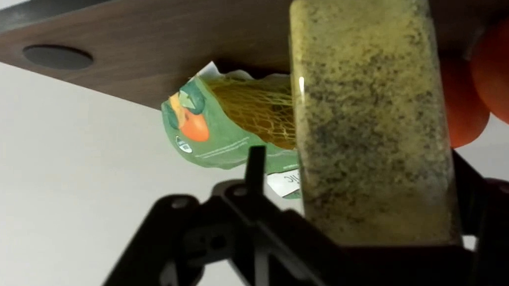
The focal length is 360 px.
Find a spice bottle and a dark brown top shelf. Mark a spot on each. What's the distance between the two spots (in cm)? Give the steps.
Spice bottle: at (371, 115), depth ~ 14.0 cm
Dark brown top shelf: at (164, 36), depth ~ 18.4 cm
Offset across the image ~ 10.3 cm
Depth offset = 18.4 - 14.0 = 4.4 cm
Straight-line distance = sqrt(offset across the image**2 + depth offset**2) = sqrt(10.3**2 + 4.4**2) = 11.2 cm
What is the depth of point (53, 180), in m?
0.676
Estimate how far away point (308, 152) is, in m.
0.141
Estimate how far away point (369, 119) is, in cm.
14.0
